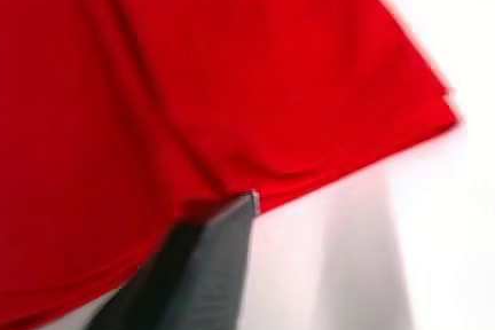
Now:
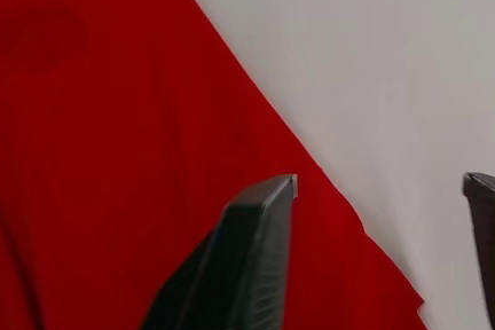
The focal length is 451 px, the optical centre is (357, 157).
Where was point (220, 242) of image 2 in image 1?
on the gripper
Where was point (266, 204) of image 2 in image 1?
on the gripper
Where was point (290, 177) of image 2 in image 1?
on the gripper
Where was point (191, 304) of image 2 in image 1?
on the gripper
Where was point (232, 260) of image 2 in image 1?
on the gripper
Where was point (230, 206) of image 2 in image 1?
on the gripper
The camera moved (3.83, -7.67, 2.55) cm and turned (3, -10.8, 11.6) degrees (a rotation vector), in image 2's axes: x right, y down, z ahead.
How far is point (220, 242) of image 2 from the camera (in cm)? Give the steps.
Match in image 1: it moves with the camera, so can't triangulate
Estimated depth ≈ 6.7 cm
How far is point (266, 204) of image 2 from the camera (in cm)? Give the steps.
Match in image 1: it moves with the camera, so can't triangulate
Estimated depth ≈ 7.5 cm
